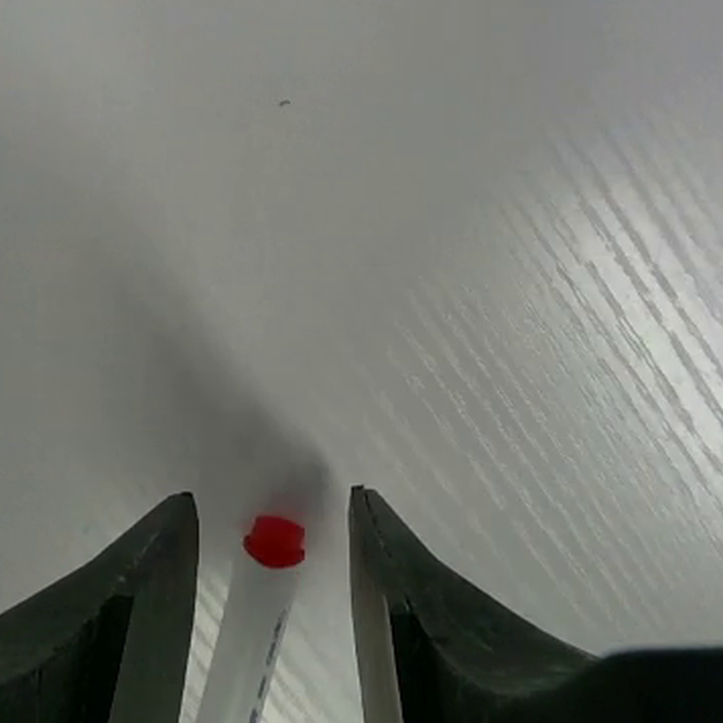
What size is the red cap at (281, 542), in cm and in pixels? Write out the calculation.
Actual size: about 1.2 cm
Opposite edges: (244, 542), (303, 542)
Size in pixels = 303 - 244 = 59 px
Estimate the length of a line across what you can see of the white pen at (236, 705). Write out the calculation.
Actual size: about 1.3 cm
Opposite edges: (203, 697), (260, 712)
Size in pixels = sqrt((260 - 203)^2 + (712 - 697)^2) = 59 px
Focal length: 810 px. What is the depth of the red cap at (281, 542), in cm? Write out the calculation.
Depth = focal length * actual size / size in pixels = 810 * 1.2 / 59 = 16.5 cm
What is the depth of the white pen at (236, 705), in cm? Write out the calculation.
Depth = focal length * actual size / size in pixels = 810 * 1.3 / 59 = 17.8 cm
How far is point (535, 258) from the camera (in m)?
0.15
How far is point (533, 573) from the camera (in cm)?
16.8
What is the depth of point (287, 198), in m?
0.15
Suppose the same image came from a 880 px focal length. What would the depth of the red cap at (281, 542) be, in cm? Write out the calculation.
Depth = focal length * actual size / size in pixels = 880 * 1.2 / 59 = 17.9 cm
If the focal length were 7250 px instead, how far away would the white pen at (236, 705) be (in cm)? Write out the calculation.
Depth = focal length * actual size / size in pixels = 7250 * 1.3 / 59 = 159.7 cm
